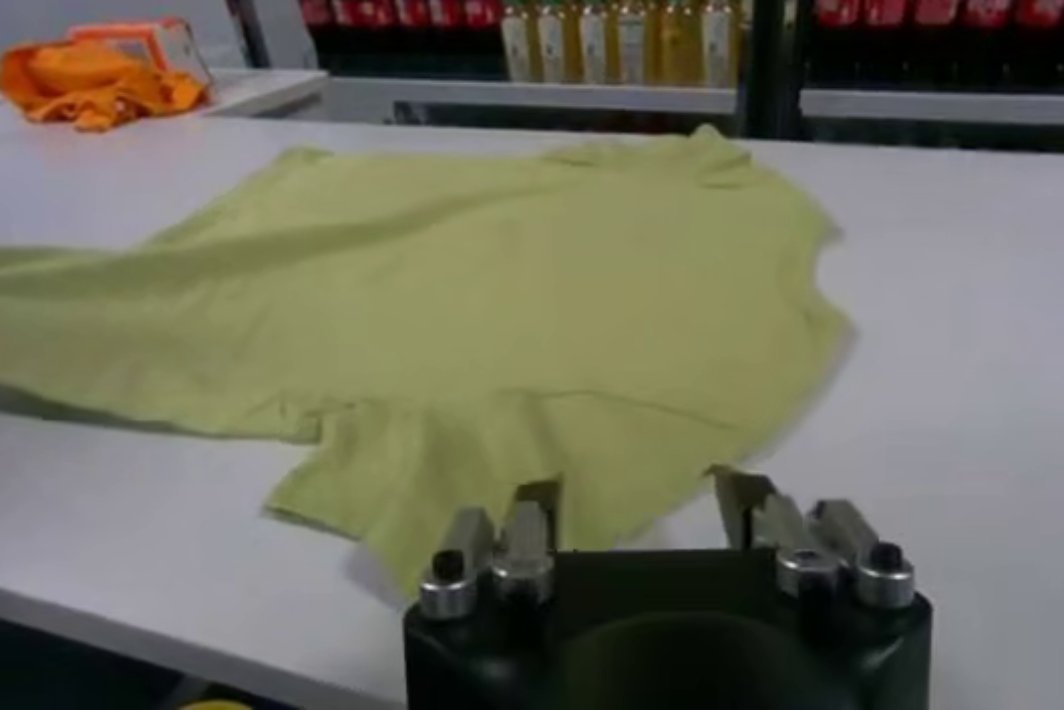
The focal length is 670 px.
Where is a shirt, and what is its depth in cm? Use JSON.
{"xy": [501, 294], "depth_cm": 43.1}
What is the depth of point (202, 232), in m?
0.536
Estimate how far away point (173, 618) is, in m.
0.241
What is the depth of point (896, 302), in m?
0.408
